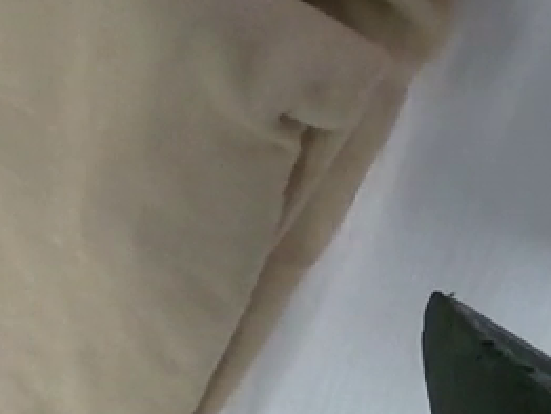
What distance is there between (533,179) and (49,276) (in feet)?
0.362

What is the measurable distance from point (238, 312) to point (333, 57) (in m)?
0.062

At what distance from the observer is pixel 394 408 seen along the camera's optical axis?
0.190 metres

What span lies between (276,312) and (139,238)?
0.114 feet

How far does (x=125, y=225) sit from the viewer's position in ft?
0.598

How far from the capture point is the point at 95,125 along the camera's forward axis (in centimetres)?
17.2

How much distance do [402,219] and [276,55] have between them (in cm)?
4.6

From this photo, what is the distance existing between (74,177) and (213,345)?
49 mm

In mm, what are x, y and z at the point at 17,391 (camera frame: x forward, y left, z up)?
(203, 65, -46)

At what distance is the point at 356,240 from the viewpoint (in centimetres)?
17.7

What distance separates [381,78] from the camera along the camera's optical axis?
15.6 centimetres

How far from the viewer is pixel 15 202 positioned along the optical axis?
187 millimetres

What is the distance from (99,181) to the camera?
180 millimetres

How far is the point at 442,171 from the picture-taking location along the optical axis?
0.546 ft

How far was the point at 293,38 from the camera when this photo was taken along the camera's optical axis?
150 mm

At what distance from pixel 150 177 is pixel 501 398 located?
91 mm

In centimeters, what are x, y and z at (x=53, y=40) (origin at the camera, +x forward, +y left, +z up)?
(16.3, 4.5, 3.3)

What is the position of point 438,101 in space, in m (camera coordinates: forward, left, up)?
(0.162, -0.031, 0.020)
